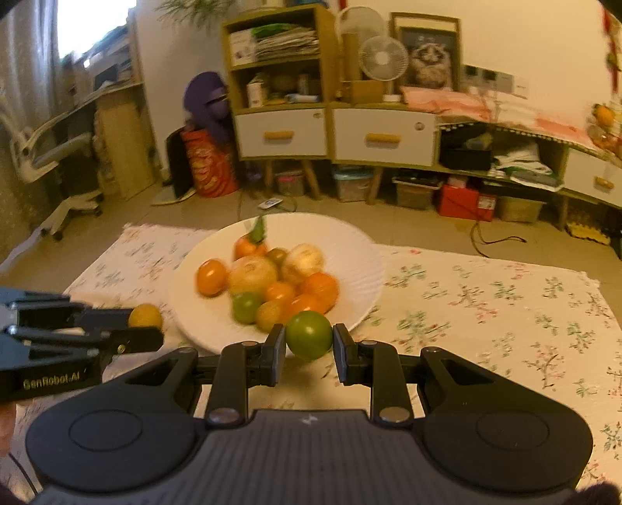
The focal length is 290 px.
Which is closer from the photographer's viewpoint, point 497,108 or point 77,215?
point 497,108

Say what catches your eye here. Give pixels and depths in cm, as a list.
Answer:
- green fruit [309,334]: 13.8 cm

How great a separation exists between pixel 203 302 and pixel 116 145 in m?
1.672

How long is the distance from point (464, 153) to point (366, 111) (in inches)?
14.65

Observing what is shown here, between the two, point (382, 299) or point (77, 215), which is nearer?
point (382, 299)

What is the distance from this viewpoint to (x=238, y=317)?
251 mm

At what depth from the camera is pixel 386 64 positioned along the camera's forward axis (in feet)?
2.807

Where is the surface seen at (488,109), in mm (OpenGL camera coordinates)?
(622, 535, -754)

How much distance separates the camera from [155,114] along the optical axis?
1.408 m

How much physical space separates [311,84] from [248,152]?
0.382m

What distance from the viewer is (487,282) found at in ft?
0.940

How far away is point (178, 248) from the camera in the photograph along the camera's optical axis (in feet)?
1.287

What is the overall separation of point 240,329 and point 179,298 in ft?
0.230

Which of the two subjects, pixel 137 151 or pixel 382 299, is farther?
pixel 137 151

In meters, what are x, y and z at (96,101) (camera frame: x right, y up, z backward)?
(-1.184, 0.911, -1.094)

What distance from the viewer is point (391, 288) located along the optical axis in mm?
296

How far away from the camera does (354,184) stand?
43.90 inches

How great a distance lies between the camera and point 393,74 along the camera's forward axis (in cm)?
87.3
